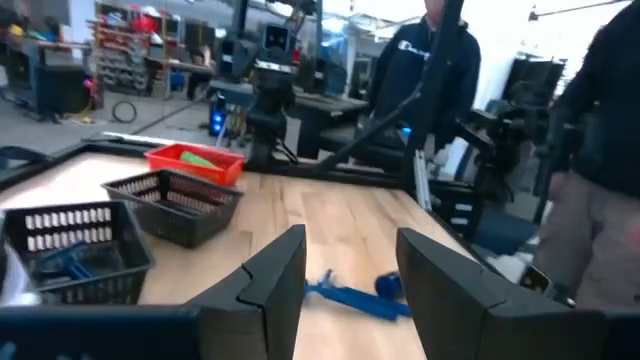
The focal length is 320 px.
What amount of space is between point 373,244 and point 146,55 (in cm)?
388.0

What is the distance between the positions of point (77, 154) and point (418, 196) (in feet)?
2.746

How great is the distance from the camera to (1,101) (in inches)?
120.35

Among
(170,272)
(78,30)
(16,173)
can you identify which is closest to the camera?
(170,272)

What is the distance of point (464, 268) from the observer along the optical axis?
0.242 ft

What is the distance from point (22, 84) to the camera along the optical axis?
3.056m

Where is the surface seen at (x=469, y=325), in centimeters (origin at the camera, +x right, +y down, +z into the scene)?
(2.9, 2.8, 6.3)

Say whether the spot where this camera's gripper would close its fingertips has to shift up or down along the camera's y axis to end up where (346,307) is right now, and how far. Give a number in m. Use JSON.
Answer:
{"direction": "down", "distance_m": 0.145}

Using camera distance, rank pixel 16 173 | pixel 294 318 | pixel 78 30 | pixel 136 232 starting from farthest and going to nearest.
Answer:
pixel 78 30
pixel 16 173
pixel 136 232
pixel 294 318

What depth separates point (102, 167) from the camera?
2.300ft

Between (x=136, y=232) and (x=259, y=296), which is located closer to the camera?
(x=259, y=296)

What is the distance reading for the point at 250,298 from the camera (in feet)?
0.199

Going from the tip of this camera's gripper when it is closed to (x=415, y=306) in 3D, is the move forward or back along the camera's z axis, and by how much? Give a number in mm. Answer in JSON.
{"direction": "back", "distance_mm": 21}

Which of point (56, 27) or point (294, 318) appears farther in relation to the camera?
point (56, 27)

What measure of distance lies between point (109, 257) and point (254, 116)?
417 mm

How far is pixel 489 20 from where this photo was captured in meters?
2.988

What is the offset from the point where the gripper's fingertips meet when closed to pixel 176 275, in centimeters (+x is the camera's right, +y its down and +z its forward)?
(-19.9, 10.0, 30.6)

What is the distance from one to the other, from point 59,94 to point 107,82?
0.584m

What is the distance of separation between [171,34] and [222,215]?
3.707m

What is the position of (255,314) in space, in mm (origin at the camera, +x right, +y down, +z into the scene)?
(-12, 23, 56)

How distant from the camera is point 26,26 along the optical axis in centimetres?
318.5

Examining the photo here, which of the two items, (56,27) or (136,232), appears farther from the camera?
(56,27)

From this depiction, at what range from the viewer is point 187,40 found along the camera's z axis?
3.538 m

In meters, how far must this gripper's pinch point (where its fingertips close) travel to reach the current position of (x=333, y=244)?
0.469

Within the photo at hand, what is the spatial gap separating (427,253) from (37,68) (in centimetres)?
395.6

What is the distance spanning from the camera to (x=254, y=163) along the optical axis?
0.807 metres

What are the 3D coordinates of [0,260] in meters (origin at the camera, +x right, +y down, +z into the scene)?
(-0.269, 0.064, 0.268)
